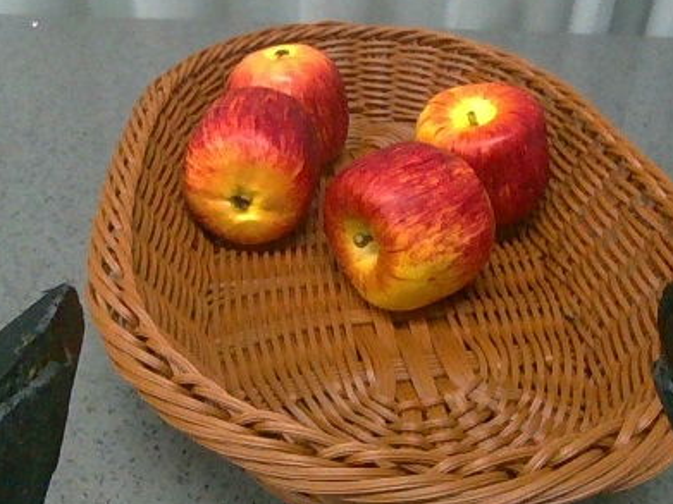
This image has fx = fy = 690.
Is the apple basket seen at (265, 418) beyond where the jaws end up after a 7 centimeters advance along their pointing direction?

No.

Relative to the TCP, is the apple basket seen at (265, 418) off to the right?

No.

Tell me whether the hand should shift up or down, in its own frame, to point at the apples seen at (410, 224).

down

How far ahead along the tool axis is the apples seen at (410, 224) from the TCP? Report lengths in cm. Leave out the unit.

13.7

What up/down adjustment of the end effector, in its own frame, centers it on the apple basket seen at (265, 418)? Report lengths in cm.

down by 8.4

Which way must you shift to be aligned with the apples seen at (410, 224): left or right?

right

